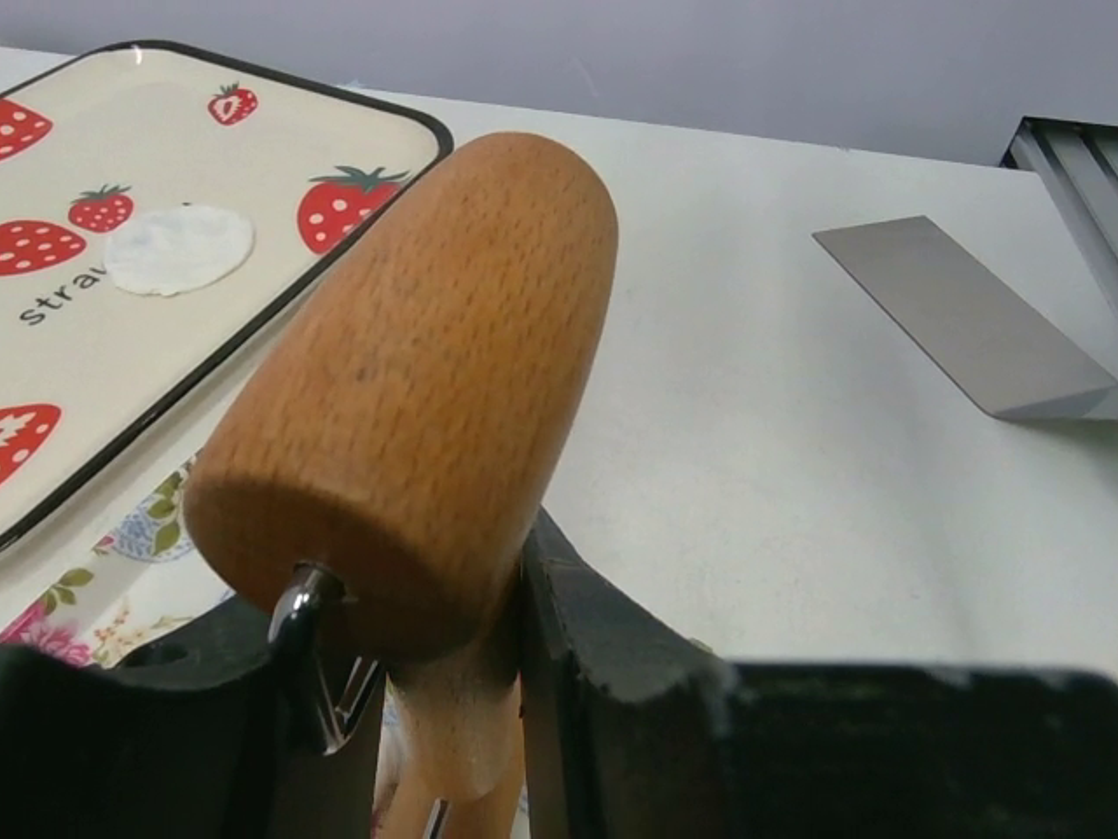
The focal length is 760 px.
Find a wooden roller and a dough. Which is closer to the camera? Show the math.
Wooden roller: at (383, 450), depth ~ 6.2 cm
Dough: at (182, 245), depth ~ 37.0 cm
Comparison: 6.2 < 37.0
Answer: wooden roller
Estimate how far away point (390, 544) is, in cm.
6.2
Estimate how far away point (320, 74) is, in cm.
54.1
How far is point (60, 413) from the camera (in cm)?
29.6
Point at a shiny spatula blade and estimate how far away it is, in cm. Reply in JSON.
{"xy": [1000, 350], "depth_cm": 34.1}
